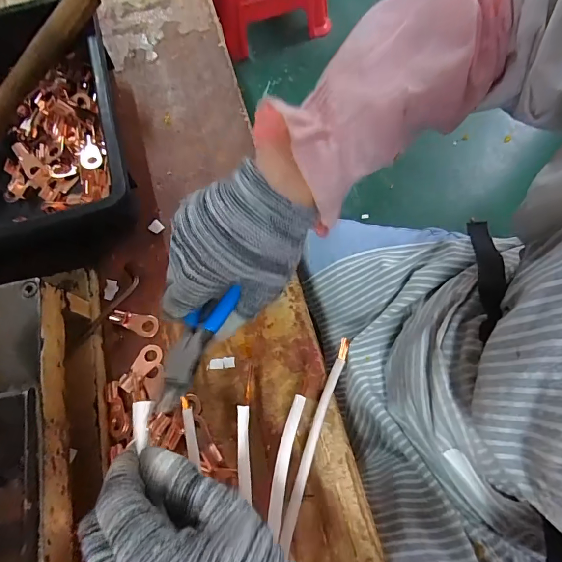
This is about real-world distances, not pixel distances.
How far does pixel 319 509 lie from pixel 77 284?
0.885 ft

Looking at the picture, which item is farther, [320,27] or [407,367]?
[320,27]

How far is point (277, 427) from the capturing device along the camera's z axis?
310 mm

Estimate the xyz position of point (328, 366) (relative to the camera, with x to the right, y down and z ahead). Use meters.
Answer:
(0.039, 0.070, 0.322)

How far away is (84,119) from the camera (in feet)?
1.288

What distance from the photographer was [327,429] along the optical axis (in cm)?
30.5

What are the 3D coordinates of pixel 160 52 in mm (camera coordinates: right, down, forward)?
(-135, -257, 439)

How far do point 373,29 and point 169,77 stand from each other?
26.2cm

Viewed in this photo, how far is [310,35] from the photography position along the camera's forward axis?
50.52 inches

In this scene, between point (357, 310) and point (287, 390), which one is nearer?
point (287, 390)

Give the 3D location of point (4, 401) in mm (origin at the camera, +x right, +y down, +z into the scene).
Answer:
(-165, 72, 232)

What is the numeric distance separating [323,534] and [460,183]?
1.025m

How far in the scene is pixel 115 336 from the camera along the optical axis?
33.7 centimetres

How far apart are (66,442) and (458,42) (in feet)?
1.163

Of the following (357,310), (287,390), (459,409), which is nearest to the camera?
(287,390)

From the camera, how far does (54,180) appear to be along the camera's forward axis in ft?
1.246

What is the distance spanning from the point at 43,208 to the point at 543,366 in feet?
1.368

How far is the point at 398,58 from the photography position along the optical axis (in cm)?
23.9

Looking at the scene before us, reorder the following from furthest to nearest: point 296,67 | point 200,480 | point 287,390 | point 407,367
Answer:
point 296,67 → point 407,367 → point 287,390 → point 200,480

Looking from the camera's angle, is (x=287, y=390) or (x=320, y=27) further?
(x=320, y=27)

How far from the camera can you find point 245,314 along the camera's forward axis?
25.7cm

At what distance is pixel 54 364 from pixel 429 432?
0.322 m

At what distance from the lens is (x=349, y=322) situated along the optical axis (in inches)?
21.77
